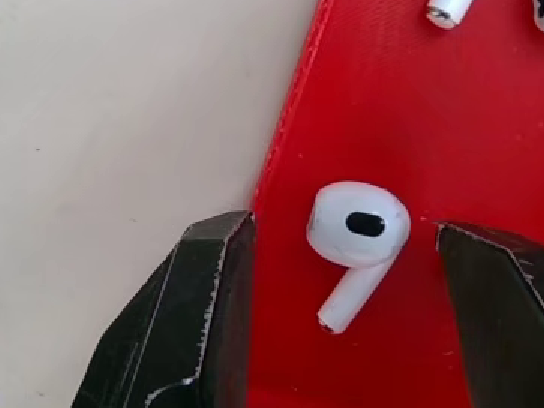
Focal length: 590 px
Operator: Can you tell if the red tray at (495, 110) is more than 200 millimetres away from the camera? Answer yes or no.
Robot: No
Operator: How far does the camera sit from pixel (29, 96)? (Unit: mm) Tell me briefly.
Robot: Close to 108 millimetres.
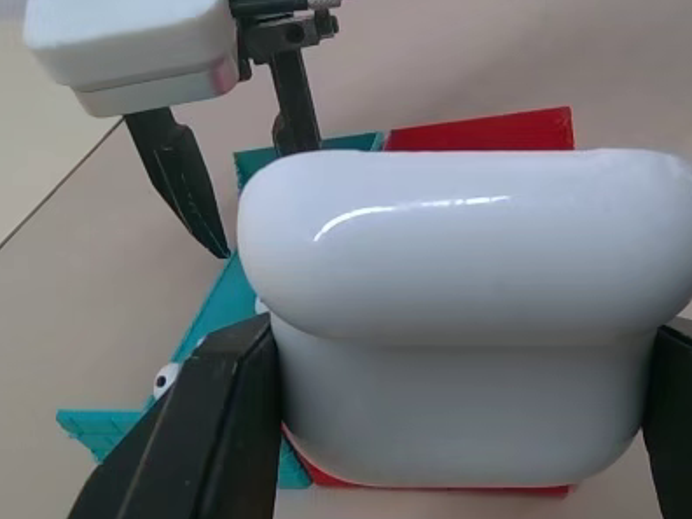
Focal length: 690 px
Operator: Can you tell if the white case at (476, 313) is more than 100 millimetres away from the camera? Answer yes or no.
Robot: No
Operator: How far does the camera sit from pixel (261, 462)? (Unit: mm) Tell me briefly.
Robot: Close to 83 millimetres.
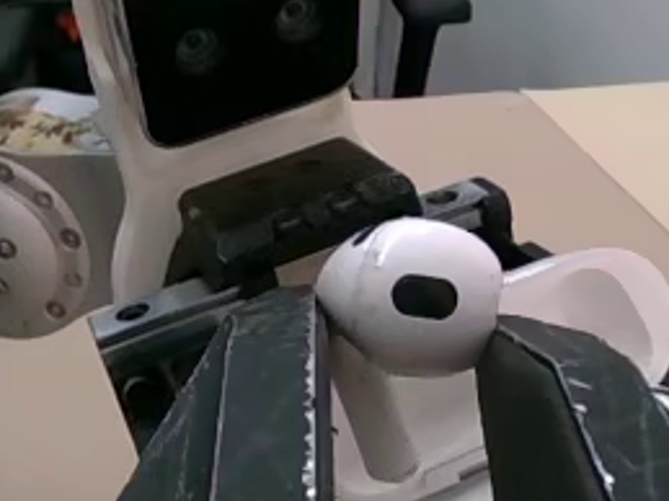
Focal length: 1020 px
Operator: Can you tell if pixel (78, 153) is more than 130 millimetres away from the camera? Answer yes or no.
Robot: Yes
Operator: How far does the camera sit from pixel (308, 94)? (Unit: mm) Tell me briefly.
Robot: Close to 179 millimetres.
